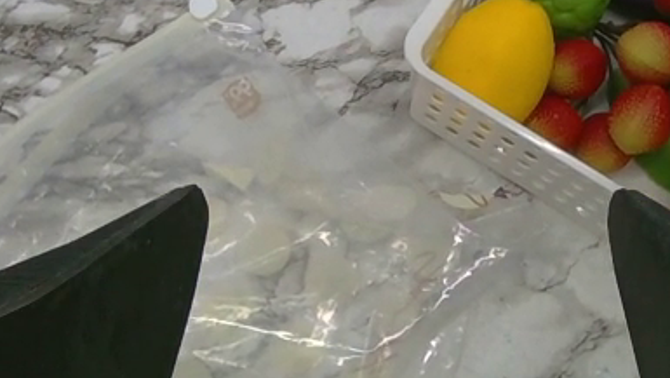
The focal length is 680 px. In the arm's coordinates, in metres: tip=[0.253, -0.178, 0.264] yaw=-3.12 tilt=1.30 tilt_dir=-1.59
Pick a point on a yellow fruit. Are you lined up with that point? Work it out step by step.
Yellow fruit: at (495, 53)
Where the gripper would land if lowered straight down: (356, 338)
Gap right in the image ~ 0.063 m
Gap up in the image ~ 0.140 m
Image right, in the arm's axes = (cos(yaw), sin(yaw)) = (cos(-3.12), sin(-3.12)) = (-1.000, -0.022)
Image up, in the arm's axes = (-sin(yaw), cos(yaw)) = (0.022, -1.000)
Move = gap right * image right + gap up * image up = 0.063 * (-1.000, -0.022) + 0.140 * (0.022, -1.000) = (-0.060, -0.141) m
Target = tip + move = (0.253, -0.178) + (-0.060, -0.141) = (0.193, -0.319) m
Length of the move = sqrt((-0.060)**2 + (-0.141)**2) = 0.153 m
Lined up (within 0.02 m)? 0.153 >= 0.02, so no
